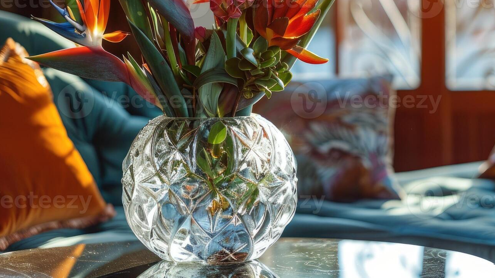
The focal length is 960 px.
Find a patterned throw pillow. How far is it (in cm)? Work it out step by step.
Pixel: (338, 136)
Edges: (293, 80), (390, 199)
Apparent size = sqrt((390 - 293)^2 + (199 - 80)^2) = 154 px
True size: about 31.7 cm
Distance = focal length * true size / apparent size = 960 * 31.7 / 154 = 197.6 cm
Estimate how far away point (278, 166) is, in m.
1.230
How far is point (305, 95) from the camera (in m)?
2.012
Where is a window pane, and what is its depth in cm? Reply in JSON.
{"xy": [483, 20], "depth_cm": 287.0}
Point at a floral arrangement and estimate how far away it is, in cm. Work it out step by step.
Pixel: (191, 24)
Edges: (36, 19), (316, 28)
Apparent size = sqrt((316 - 36)^2 + (28 - 19)^2) = 280 px
True size: about 34.7 cm
Distance = focal length * true size / apparent size = 960 * 34.7 / 280 = 119.0 cm
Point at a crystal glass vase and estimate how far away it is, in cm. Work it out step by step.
Pixel: (210, 187)
Edges: (123, 193), (296, 184)
Apparent size = sqrt((296 - 123)^2 + (193 - 184)^2) = 173 px
True size: about 21.7 cm
Distance = focal length * true size / apparent size = 960 * 21.7 / 173 = 120.4 cm
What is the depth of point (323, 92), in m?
2.040
